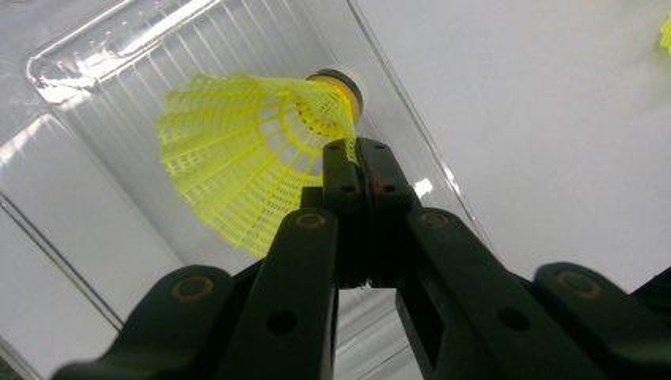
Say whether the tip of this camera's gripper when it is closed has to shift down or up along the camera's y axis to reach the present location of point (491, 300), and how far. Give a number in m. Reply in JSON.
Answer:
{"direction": "down", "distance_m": 0.023}

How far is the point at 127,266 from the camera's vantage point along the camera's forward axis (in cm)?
20.6

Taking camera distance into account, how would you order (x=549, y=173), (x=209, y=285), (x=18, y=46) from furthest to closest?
(x=549, y=173)
(x=18, y=46)
(x=209, y=285)

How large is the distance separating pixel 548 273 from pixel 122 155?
21.6 centimetres

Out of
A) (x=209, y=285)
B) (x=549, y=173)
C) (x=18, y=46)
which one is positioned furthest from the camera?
(x=549, y=173)

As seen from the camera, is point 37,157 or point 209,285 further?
point 37,157

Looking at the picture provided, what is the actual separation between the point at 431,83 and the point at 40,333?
1.020ft

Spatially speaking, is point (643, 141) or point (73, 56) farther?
point (643, 141)

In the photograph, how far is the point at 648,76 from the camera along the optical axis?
332 mm

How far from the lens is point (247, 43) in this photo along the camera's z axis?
0.222 metres

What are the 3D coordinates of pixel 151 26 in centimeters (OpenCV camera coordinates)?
(-11.2, -10.0, 20.7)

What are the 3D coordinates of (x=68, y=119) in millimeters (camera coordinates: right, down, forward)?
(-153, -40, 195)

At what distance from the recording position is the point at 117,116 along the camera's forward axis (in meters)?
0.200

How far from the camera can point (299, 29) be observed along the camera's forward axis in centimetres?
23.4

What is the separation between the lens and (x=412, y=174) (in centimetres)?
24.6

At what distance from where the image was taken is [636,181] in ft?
1.019

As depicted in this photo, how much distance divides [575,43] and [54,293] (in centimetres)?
44.8

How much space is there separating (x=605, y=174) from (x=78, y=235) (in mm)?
402

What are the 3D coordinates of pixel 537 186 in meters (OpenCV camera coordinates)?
(0.163, -0.003, 0.277)

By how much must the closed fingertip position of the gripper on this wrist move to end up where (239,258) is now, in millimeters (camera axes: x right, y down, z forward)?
(-66, 49, 112)

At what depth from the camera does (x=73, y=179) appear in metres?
0.197

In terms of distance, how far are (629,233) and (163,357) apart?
379 mm

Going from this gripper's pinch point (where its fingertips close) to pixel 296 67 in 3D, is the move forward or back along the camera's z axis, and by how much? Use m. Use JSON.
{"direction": "forward", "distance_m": 0.122}

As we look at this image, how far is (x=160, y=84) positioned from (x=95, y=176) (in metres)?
0.066

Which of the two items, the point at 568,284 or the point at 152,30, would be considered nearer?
the point at 568,284

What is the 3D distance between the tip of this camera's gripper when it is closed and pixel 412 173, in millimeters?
147

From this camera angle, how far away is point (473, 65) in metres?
0.273
